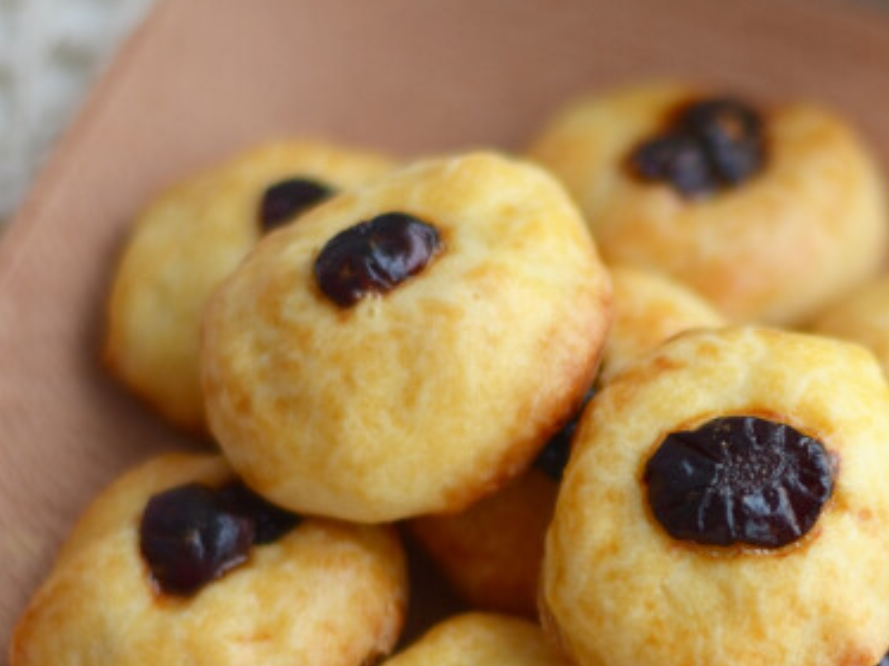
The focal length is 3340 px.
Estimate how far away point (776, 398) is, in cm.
32.8
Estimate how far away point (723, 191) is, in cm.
37.4
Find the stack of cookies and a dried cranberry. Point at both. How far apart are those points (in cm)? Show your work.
Stack of cookies: pixel (602, 531), depth ≈ 32.4 cm
Dried cranberry: pixel (740, 484), depth ≈ 32.1 cm
Difference across the image ≈ 1.4 cm
Depth difference = 32.4 − 32.1 = 0.3 cm
Total distance = √(difference across the image² + depth difference²) = √(1.4² + 0.3²) = 1.4 cm
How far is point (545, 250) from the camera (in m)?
0.336
